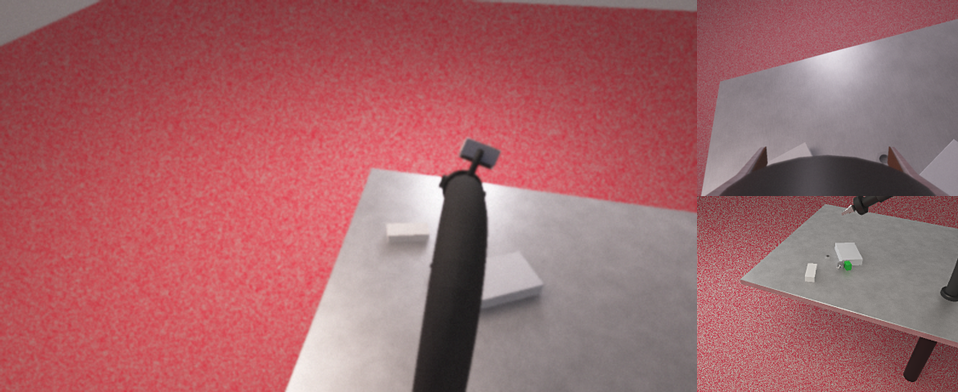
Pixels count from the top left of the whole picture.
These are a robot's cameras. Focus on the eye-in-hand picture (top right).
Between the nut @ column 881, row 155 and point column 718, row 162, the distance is 32.2 cm.
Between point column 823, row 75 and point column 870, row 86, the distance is 11.3 cm.
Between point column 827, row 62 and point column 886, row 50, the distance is 14.3 cm.
